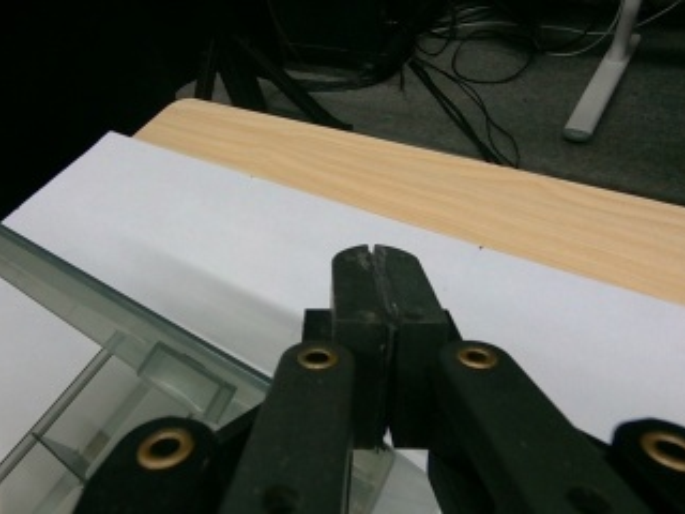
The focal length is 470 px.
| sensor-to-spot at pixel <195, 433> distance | 6 cm |
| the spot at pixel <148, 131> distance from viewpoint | 51 cm |
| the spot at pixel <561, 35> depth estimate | 155 cm |
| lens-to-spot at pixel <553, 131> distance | 128 cm |
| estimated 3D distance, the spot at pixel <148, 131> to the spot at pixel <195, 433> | 51 cm |
